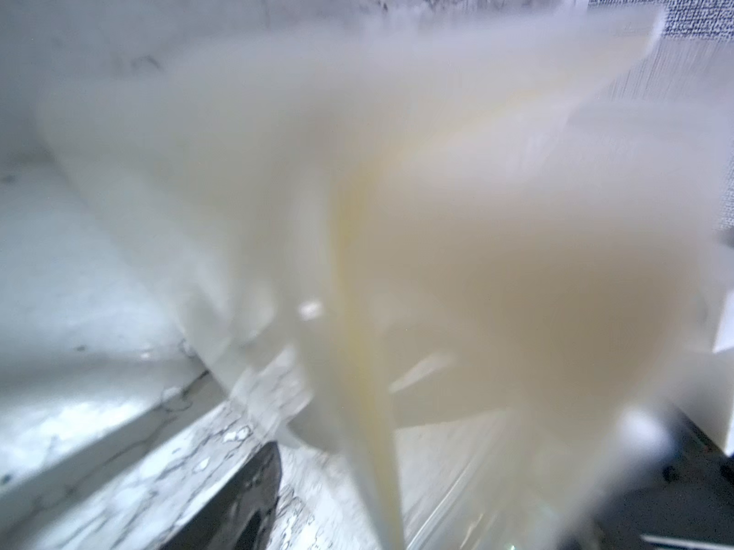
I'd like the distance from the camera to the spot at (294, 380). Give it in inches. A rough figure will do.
approximately 4 inches
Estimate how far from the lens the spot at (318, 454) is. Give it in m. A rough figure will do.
approximately 0.12 meters
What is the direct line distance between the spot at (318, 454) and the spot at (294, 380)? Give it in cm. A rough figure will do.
approximately 4 centimeters
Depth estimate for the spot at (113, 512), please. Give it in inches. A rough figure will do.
approximately 3 inches
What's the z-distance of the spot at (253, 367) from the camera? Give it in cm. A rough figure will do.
approximately 10 centimeters
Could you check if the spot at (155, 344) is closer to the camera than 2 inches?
nope
